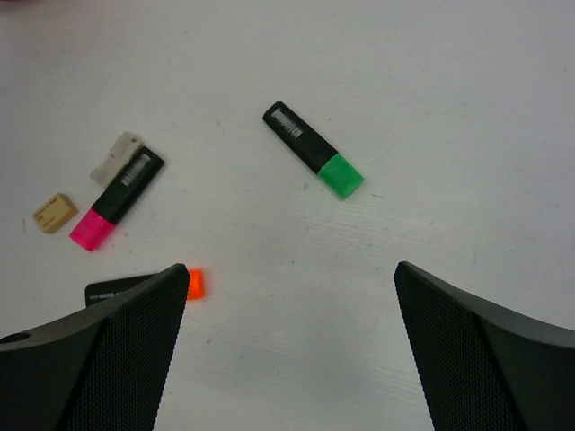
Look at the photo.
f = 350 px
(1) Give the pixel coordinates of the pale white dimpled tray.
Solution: Pale white dimpled tray not visible.
(2) Please compute the straight-line distance between the surface at (x=5, y=121) and the surface at (x=437, y=290). Use inches. Digits only.
Solution: 16.5
(3) Point to the pink highlighter, then give the depth in inches.
Solution: (x=119, y=199), 12.3 in
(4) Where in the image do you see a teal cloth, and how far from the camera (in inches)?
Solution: Not in view.
(5) Give me the depth of the surface at (x=156, y=319). Use inches. Digits only.
Solution: 4.6
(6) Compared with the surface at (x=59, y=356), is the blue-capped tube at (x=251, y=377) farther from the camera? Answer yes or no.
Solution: No blue-capped tube visible.
(7) Locate the orange highlighter with one point.
Solution: (x=197, y=285)
(8) Find a tan block. Give the pixel, then the depth in inches.
Solution: (x=54, y=213), 12.5 in
(9) Point to the tabletop.
Solution: (x=467, y=99)
